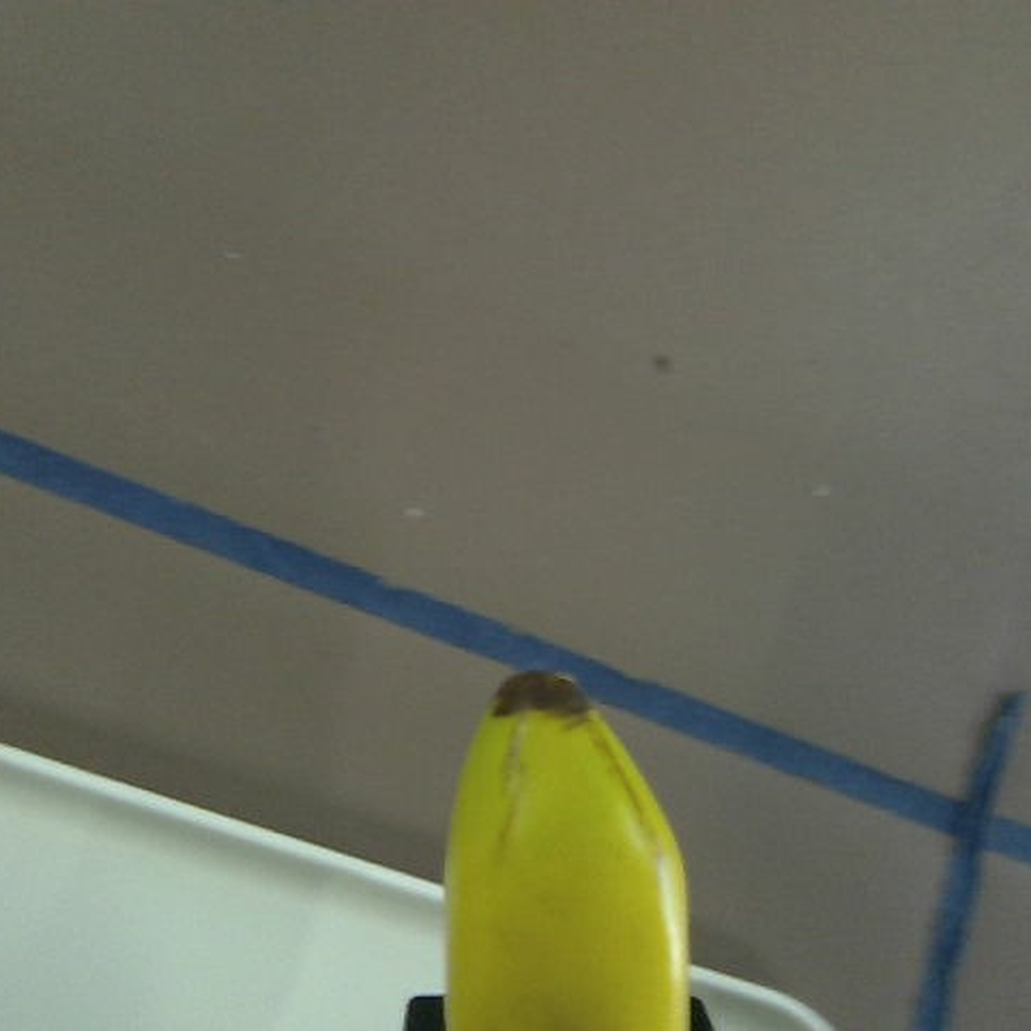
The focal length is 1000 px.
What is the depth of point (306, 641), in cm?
25.5
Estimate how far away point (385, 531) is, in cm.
26.2
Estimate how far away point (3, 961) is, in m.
0.230
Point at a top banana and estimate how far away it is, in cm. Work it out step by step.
Location: (563, 858)
Endpoints: (447, 851), (677, 851)
Apparent span = 677 - 447 = 230 px
True span: about 3.0 cm
Distance = focal length * true span / apparent span = 1000 * 3.0 / 230 = 13.0 cm
